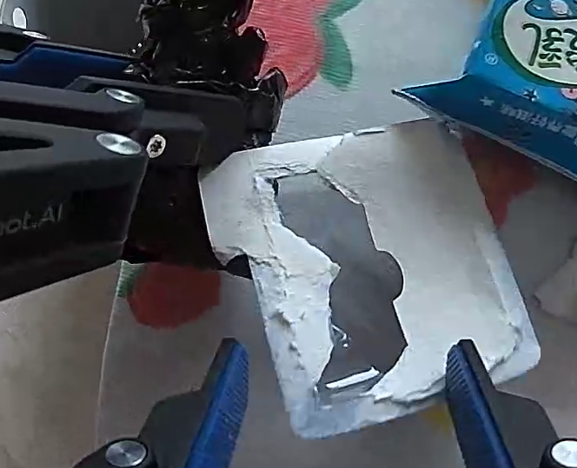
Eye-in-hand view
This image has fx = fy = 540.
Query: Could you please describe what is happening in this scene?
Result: A black robotic gripper is at the left, by the edge of a flat, squarish white item whose surface is torn open to show a dark grey area. A shiny blue packet lies at the upper right, and the surface underneath is pale with red and green patterns. Two blue-and-black gripper fingers reach in from the bottom of the view.
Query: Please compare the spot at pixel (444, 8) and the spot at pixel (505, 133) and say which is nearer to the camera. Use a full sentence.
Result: Comparing the spot at pixel (444, 8) with the spot at pixel (505, 133), the nearer to the camera is the spot at pixel (505, 133).
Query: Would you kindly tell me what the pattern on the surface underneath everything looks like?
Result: It has red shapes with some green parts on a pale background.
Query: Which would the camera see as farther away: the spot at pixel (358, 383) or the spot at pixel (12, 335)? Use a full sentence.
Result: For the spot at pixel (358, 383) versus the spot at pixel (12, 335), the deeper object is the spot at pixel (12, 335).
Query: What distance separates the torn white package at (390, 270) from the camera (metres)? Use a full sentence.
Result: The distance between the lens and the torn white package at (390, 270) is 0.132 m.
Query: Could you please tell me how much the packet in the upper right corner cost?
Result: I'm sorry, but I can't tell its price from the photo.
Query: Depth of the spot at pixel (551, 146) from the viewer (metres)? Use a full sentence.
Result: Measured from the camera, the spot at pixel (551, 146) is 0.135 m away.
